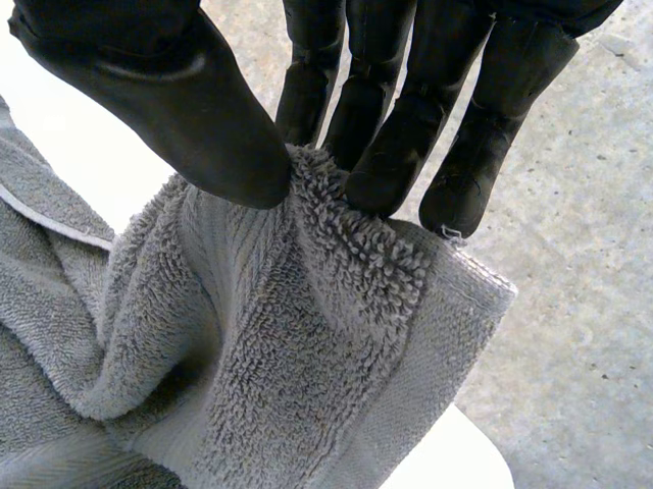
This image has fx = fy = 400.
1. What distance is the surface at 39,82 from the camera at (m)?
approximately 0.605m
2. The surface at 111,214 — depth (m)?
approximately 0.483m
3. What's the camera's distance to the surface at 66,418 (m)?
approximately 0.231m
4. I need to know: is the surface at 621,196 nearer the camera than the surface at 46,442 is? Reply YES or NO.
NO
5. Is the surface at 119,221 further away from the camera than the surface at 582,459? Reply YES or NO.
NO
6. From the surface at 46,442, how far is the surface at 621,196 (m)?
approximately 0.722m
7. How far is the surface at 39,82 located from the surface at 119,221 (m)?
approximately 0.312m
